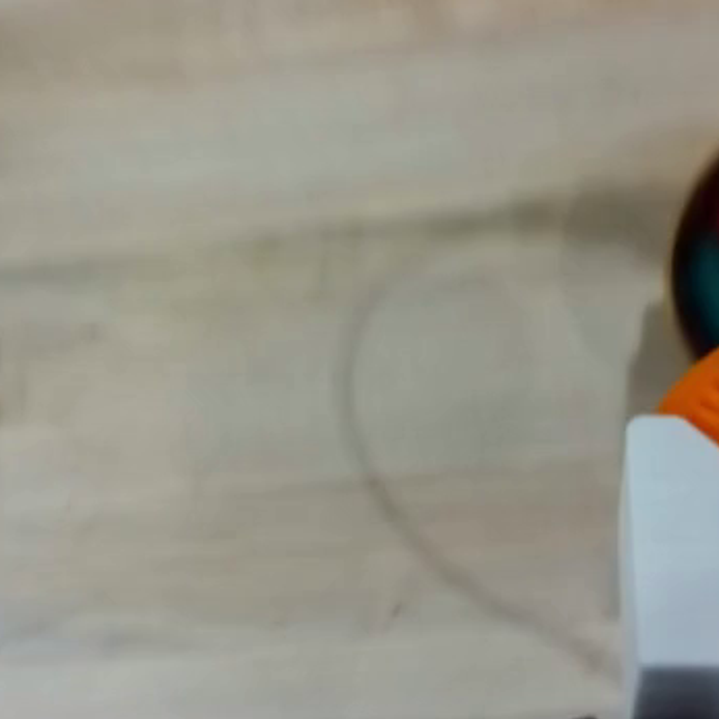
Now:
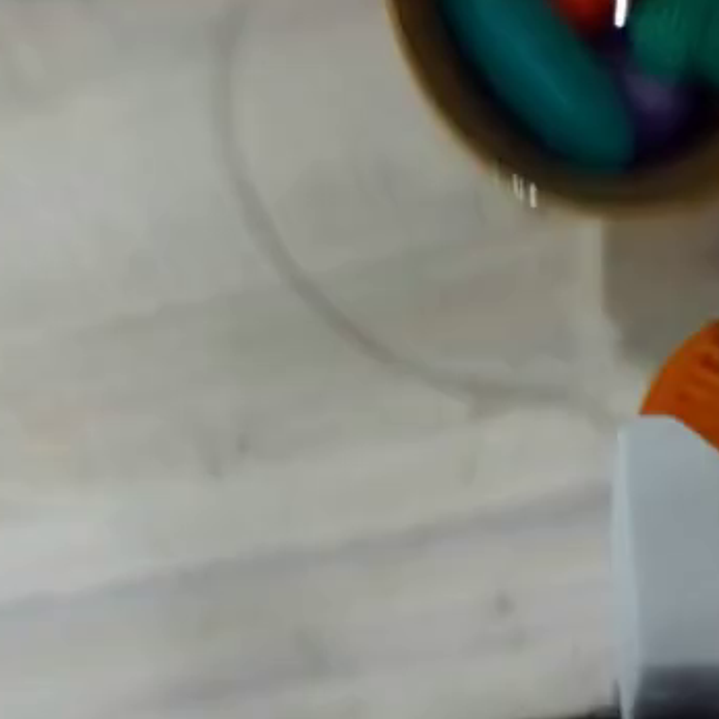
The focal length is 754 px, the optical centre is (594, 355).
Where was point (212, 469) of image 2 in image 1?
[363, 630]
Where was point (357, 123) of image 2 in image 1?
[570, 354]
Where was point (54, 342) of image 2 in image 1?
[269, 494]
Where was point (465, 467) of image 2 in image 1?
[592, 662]
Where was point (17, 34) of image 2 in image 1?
[337, 259]
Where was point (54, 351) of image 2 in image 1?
[266, 501]
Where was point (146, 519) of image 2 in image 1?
[286, 672]
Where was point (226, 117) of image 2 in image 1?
[471, 336]
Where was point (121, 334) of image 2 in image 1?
[327, 495]
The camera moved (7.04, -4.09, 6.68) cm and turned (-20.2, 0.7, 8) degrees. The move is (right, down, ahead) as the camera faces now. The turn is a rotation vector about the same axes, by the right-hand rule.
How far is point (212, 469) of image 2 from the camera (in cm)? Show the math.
Match in image 1: (363, 630)
Lens distortion: small
With the camera's turn undone = (363, 630) rotated by (20.2, -0.7, -8) degrees = (389, 382)
Parallax in x = 389 - 212 = 177 px
Pixels from centre = 389 - 594 = -205 px
Depth = (focal length · move right - pixels from centre · move ahead) / parallax = (754 · 7.04 - (-205) · 6.68) / 177 = (5308.16 - (-1369.4)) / 177 = 6677.56 / 177 = 37.7 cm
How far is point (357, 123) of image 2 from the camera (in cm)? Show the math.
Match in image 1: (570, 354)
Lens distortion: small
With the camera's turn undone = (570, 354) rotated by (20.2, -0.7, -8) degrees = (539, 82)
Parallax in x = 539 - 357 = 182 px
Pixels from centre = 539 - 594 = -55 px
Depth = (focal length · move right - pixels from centre · move ahead) / parallax = (754 · 7.04 - (-55) · 6.68) / 182 = (5308.16 - (-367.4)) / 182 = 5675.56 / 182 = 31.2 cm
